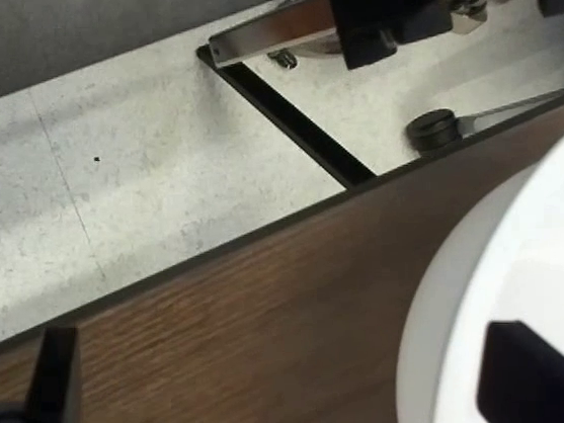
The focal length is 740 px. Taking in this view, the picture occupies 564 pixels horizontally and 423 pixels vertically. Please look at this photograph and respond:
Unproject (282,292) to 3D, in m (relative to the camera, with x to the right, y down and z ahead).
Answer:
(0.000, 0.029, 0.268)

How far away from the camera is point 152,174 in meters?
0.94

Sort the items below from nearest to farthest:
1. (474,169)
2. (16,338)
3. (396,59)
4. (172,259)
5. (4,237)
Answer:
1. (16,338)
2. (474,169)
3. (4,237)
4. (172,259)
5. (396,59)

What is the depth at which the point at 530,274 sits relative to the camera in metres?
0.30

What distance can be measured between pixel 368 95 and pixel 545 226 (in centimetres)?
82.8

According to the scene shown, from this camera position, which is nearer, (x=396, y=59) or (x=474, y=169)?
(x=474, y=169)

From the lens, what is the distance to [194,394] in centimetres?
25.2

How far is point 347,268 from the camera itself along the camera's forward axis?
280 millimetres

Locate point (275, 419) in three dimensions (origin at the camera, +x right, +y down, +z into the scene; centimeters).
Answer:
(-0.2, 7.5, 26.8)

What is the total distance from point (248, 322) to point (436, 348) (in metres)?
0.07

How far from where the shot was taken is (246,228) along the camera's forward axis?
3.303 ft

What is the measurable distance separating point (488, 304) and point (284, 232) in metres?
0.08

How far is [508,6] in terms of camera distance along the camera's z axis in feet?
3.99

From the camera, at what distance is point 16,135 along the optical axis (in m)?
0.86

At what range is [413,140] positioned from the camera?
112.7 centimetres

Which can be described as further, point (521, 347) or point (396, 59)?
point (396, 59)

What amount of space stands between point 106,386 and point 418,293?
110mm

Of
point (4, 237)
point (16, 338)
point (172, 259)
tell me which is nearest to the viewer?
point (16, 338)

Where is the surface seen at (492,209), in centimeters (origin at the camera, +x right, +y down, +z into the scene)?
(5.9, 0.0, 22.8)

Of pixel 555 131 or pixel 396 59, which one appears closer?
pixel 555 131

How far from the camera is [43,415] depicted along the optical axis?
0.381 feet

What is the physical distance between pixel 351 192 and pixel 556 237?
0.252 ft

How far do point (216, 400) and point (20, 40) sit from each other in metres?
0.14
